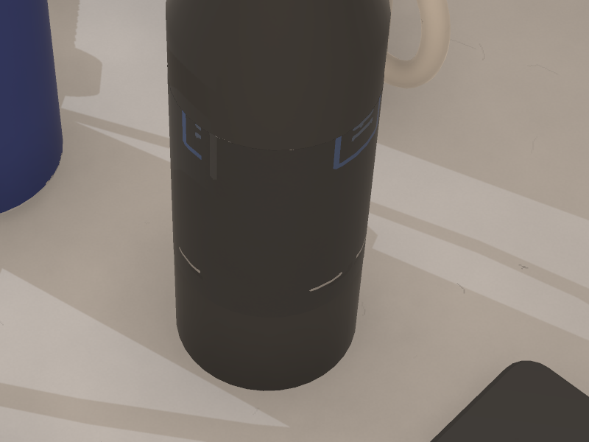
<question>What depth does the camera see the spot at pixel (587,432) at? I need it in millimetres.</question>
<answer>Around 493 mm.</answer>
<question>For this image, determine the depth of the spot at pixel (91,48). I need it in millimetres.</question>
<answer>Maybe 609 mm.</answer>
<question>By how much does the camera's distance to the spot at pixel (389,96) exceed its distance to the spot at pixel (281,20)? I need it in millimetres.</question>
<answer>The gap is 201 mm.</answer>
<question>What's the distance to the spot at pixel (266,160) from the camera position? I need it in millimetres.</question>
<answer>The spot at pixel (266,160) sits about 427 mm away.</answer>
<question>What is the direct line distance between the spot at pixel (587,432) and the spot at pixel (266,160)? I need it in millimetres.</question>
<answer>It comes to 143 mm.</answer>
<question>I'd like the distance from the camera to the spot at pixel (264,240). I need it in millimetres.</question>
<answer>Around 453 mm.</answer>
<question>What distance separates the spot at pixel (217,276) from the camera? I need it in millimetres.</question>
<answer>About 473 mm.</answer>
